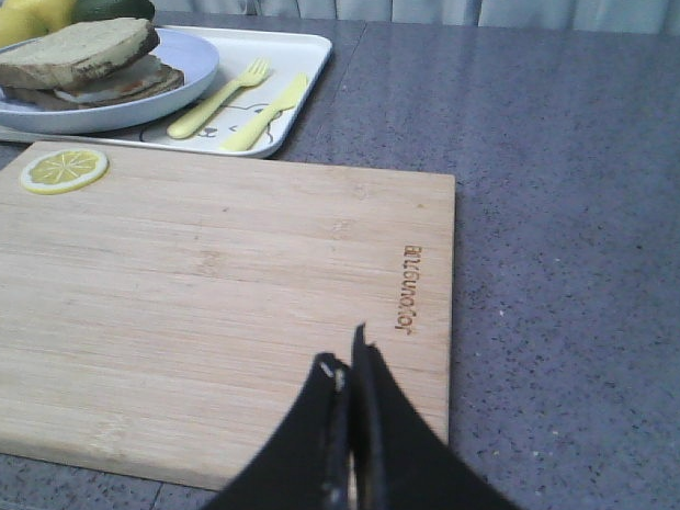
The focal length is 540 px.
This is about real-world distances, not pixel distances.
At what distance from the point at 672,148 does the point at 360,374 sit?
45.5 cm

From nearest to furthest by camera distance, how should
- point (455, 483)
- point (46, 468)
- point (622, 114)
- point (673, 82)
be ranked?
point (455, 483)
point (46, 468)
point (622, 114)
point (673, 82)

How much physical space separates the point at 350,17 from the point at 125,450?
0.615m

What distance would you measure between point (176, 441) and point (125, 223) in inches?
6.57

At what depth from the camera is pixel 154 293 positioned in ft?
0.991

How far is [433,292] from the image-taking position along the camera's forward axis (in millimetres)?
301

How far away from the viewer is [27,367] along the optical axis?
265 millimetres

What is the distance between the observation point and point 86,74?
41.6 centimetres

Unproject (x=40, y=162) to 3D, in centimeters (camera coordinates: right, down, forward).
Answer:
(-22.1, -6.8, 39.9)

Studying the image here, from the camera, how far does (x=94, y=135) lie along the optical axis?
459 mm

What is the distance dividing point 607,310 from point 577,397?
68 millimetres

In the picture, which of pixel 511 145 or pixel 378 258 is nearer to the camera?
pixel 378 258

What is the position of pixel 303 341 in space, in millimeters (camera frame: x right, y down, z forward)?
(-19, 44, 275)

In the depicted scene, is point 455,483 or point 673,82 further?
point 673,82

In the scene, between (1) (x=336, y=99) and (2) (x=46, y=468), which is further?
(1) (x=336, y=99)

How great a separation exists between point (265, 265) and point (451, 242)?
11.4 centimetres

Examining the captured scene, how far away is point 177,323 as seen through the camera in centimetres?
28.6

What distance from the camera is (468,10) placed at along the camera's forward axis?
0.670 meters

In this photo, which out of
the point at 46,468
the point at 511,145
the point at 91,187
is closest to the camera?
the point at 46,468

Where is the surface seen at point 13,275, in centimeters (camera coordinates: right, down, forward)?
(-18.8, 1.2, 31.4)

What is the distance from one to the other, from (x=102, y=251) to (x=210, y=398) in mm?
133

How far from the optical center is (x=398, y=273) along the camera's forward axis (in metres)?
0.312

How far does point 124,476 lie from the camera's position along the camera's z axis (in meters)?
0.241
